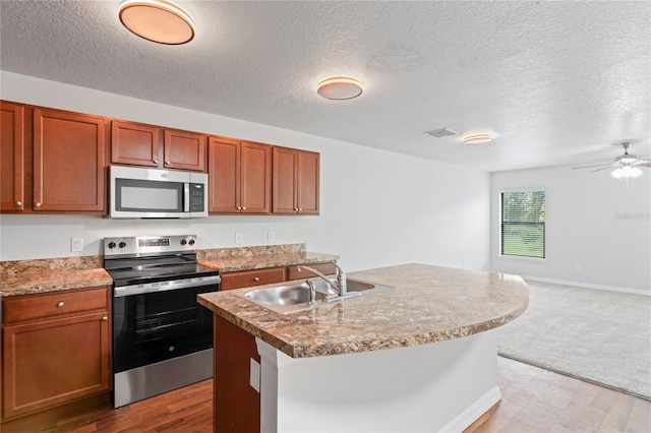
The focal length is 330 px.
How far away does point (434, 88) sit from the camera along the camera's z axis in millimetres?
2703

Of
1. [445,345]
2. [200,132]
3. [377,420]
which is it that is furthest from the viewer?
[200,132]

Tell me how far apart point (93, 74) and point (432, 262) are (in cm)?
560

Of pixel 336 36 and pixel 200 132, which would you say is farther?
pixel 200 132

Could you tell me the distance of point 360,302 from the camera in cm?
165

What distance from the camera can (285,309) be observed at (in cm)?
151

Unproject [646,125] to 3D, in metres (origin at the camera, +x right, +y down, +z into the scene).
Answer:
(3.61, -1.02, 3.66)

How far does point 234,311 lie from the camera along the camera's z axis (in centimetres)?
145

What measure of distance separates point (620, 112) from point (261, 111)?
3.56m

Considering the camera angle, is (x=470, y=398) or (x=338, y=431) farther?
(x=470, y=398)

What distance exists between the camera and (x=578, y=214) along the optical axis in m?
6.36

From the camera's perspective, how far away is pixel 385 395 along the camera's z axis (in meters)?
1.61

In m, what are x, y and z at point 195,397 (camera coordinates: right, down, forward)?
(-1.01, 1.42, 2.54)

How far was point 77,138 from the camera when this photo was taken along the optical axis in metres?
2.51

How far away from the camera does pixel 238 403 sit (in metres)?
1.59

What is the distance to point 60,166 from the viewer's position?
244cm

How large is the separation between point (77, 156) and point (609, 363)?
5010 millimetres

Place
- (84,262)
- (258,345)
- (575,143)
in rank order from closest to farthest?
(258,345), (84,262), (575,143)

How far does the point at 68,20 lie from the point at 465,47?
2302 millimetres

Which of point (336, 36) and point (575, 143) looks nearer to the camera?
point (336, 36)

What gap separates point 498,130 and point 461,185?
2979 mm

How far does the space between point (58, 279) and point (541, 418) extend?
3563 millimetres

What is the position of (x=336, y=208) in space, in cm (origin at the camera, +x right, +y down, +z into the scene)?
(15, -11, 456)
